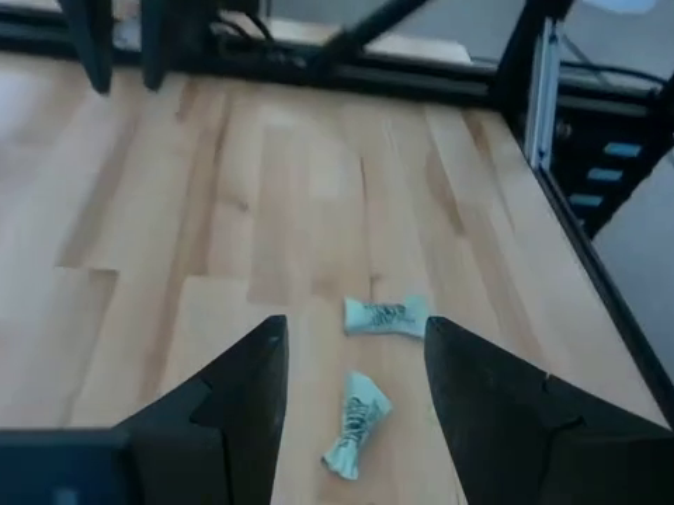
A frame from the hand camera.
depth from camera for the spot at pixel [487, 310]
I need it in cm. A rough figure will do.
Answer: 33 centimeters
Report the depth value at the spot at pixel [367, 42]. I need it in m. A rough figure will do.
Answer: 0.50 meters
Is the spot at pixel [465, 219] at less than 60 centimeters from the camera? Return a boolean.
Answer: true
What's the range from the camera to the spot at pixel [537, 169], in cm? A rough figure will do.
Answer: 48 centimeters
